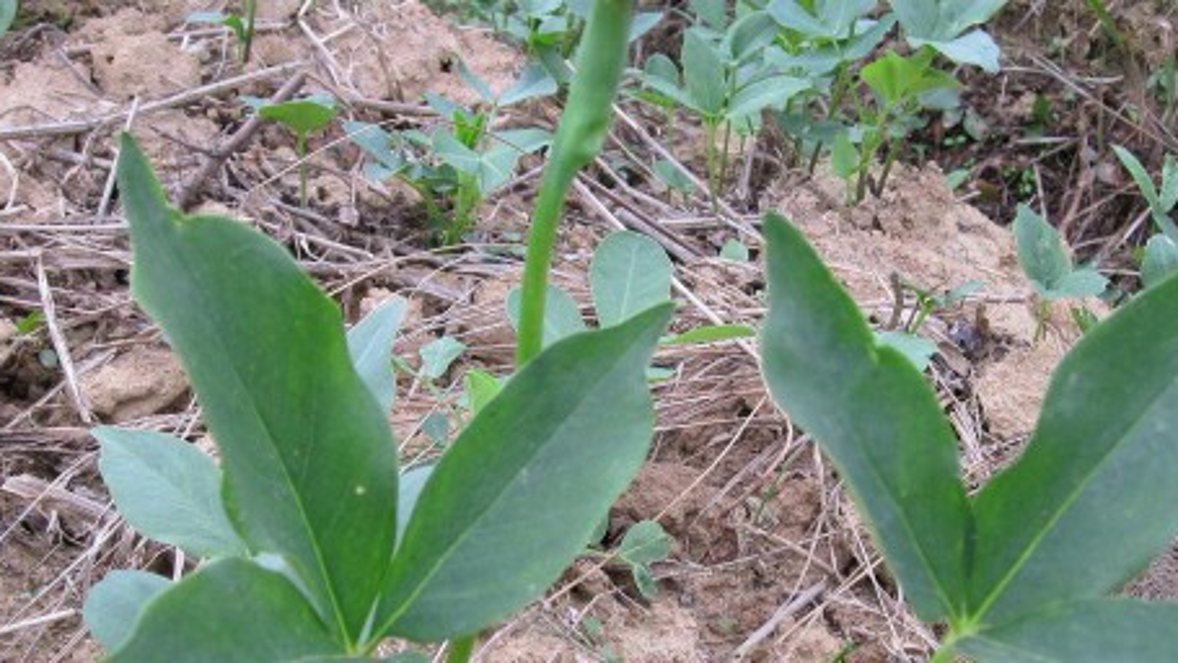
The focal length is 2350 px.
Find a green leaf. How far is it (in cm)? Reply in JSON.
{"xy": [273, 394], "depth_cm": 53.8}
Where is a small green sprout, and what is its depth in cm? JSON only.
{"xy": [299, 123], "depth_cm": 93.8}
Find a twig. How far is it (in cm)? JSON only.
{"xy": [231, 146], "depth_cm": 96.7}
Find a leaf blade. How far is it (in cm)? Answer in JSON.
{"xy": [1161, 392], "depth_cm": 53.6}
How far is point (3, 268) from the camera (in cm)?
89.1
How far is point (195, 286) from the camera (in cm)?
53.3
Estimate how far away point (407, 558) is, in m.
0.551
